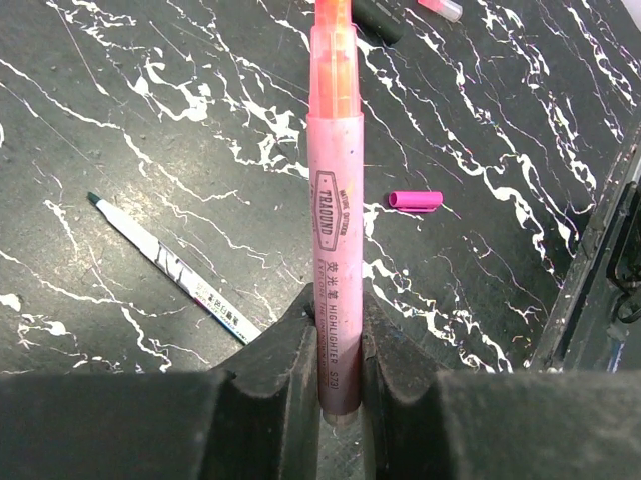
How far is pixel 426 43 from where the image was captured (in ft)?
1.139

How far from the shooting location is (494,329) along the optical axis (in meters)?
0.333

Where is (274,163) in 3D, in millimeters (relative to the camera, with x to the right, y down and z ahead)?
(-27, -47, 269)

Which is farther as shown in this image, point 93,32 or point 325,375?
point 93,32

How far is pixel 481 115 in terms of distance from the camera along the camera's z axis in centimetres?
36.5

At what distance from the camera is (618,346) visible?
0.406m

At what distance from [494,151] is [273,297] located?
0.236 metres

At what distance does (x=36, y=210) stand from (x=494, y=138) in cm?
33.3

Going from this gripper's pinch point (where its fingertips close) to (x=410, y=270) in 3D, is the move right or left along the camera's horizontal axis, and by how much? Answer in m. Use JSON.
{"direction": "right", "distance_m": 0.057}

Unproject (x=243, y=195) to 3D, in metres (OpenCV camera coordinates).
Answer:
(-0.044, -0.026, 0.257)

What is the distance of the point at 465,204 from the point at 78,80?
26.9 centimetres

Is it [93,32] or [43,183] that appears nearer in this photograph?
[43,183]

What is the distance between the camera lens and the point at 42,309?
204 mm

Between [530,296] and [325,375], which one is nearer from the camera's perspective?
[325,375]

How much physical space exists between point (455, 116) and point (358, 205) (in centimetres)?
29.5

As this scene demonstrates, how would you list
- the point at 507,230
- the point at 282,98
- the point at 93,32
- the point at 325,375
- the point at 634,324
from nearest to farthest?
the point at 325,375
the point at 93,32
the point at 282,98
the point at 507,230
the point at 634,324

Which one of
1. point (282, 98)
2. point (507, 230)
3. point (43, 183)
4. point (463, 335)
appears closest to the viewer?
point (43, 183)

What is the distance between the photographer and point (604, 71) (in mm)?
476

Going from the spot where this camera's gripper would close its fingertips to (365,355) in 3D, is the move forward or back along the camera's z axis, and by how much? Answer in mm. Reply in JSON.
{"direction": "back", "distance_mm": 59}

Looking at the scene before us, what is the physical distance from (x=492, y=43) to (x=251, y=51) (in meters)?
0.238

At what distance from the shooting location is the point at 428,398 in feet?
0.128

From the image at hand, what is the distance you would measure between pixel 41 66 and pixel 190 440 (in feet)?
0.812

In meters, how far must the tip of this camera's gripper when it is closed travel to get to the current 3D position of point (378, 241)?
0.150

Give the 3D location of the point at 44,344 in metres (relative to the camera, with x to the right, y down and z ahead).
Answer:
(-0.125, 0.048, 0.202)

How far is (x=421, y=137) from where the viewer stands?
0.328m

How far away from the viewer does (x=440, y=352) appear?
30.5cm

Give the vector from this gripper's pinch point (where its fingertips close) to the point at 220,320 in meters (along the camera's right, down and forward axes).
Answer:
(-0.059, 0.023, 0.083)
